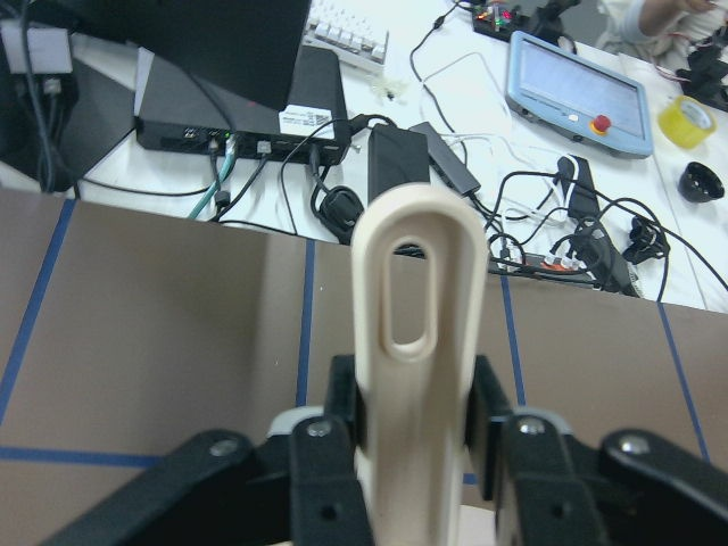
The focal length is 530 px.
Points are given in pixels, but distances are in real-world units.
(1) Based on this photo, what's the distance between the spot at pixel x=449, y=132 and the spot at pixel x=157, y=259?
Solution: 52.6 cm.
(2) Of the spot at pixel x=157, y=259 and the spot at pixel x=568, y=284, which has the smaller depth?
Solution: The spot at pixel x=157, y=259.
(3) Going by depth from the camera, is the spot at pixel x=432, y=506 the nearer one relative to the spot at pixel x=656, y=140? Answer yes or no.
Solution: Yes.
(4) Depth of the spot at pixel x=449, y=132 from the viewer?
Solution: 86.2 cm.
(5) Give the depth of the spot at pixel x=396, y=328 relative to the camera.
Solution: 54.0 cm.
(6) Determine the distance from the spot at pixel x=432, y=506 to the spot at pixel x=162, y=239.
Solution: 45.8 cm.
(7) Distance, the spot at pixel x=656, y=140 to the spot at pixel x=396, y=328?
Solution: 85.2 cm.
